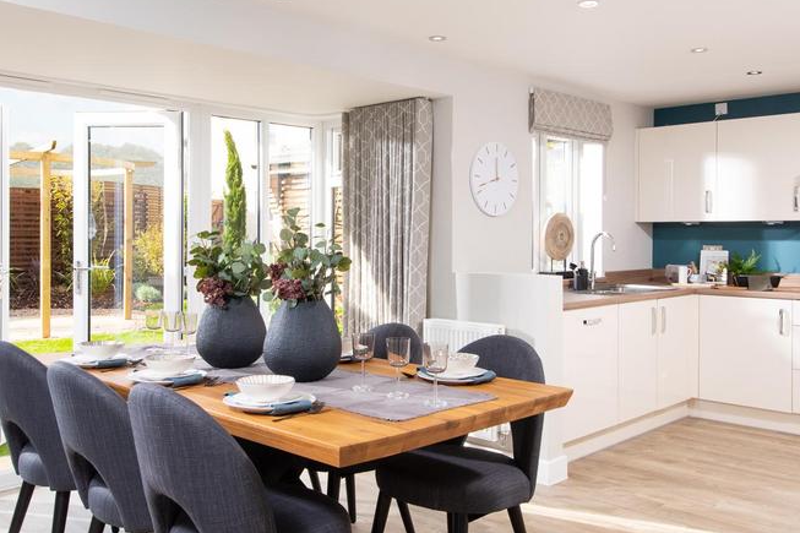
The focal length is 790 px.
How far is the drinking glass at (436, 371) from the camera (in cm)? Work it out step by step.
Opposite edges: (436, 341), (434, 404)
Physical size ≈ 19.1 cm
Size in the image = √((436 − 434)² + (404 − 341)²) = 63 px
Depth = focal length × physical size / size in the image = 790 × 19.1 / 63 = 239.5 cm
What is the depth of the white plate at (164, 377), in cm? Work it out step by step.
Opposite edges: (130, 377), (207, 376)
Physical size ≈ 26.2 cm
Size in the image = √((207 − 130)² + (377 − 376)²) = 77 px
Depth = focal length × physical size / size in the image = 790 × 26.2 / 77 = 268.8 cm
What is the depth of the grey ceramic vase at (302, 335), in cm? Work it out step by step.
Opposite edges: (302, 301), (302, 382)
Physical size ≈ 27.3 cm
Size in the image = 382 − 301 = 81 px
Depth = focal length × physical size / size in the image = 790 × 27.3 / 81 = 266.3 cm
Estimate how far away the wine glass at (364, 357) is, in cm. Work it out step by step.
Opposite edges: (365, 332), (361, 392)
Physical size ≈ 21.0 cm
Size in the image = √((365 − 361)² + (392 − 332)²) = 60 px
Depth = focal length × physical size / size in the image = 790 × 21.0 / 60 = 276.5 cm
